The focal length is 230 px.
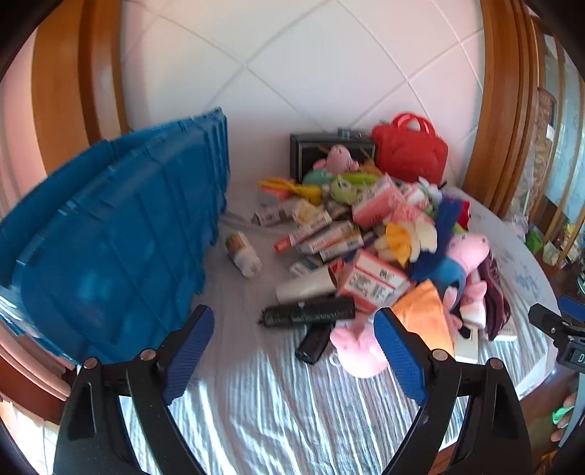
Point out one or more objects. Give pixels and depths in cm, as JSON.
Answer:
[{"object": "blue plastic crate", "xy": [109, 237], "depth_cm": 13.1}, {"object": "white cloth", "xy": [278, 402], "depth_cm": 27.3}, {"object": "red case", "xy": [411, 150], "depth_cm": 65.6}, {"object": "black roll", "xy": [310, 314], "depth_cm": 35.0}, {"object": "black box", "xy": [305, 157], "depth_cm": 66.3}, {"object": "small bottle", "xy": [243, 253], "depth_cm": 46.1}]

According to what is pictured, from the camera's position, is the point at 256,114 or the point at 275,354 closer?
the point at 275,354

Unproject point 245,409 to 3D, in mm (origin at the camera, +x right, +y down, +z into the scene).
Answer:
(-67, 248, 265)

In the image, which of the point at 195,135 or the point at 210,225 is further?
the point at 210,225

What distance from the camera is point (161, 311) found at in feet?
0.713

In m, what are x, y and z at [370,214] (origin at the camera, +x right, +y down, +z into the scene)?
(0.173, -0.063, 0.465)

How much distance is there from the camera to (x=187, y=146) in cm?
26.1

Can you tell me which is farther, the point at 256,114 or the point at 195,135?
the point at 256,114

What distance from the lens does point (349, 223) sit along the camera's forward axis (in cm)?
46.7

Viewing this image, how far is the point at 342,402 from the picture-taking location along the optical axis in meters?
0.267

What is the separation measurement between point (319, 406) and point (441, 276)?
0.963ft

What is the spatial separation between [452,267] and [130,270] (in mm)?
467

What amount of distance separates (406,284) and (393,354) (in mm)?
299

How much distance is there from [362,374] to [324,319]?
0.361 feet

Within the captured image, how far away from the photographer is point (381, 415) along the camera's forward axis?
0.241 meters

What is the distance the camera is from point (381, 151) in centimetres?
68.8

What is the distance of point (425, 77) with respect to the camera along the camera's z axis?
50.6 cm

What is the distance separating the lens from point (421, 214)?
0.383m
